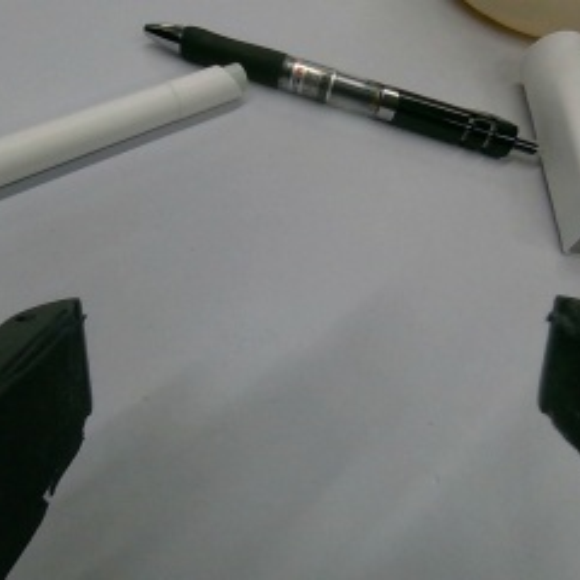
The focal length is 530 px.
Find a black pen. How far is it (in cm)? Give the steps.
Pixel: (474, 129)
Edges: (146, 26), (536, 149)
Span in the image = sqrt((536 - 146)**2 + (149 - 26)**2) = 409 px
True span ~ 14.7 cm
Depth = focal length * true span / span in the image = 530 * 14.7 / 409 = 19.0 cm
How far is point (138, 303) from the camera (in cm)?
14.2
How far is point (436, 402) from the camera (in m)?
0.137
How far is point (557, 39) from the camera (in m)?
0.193
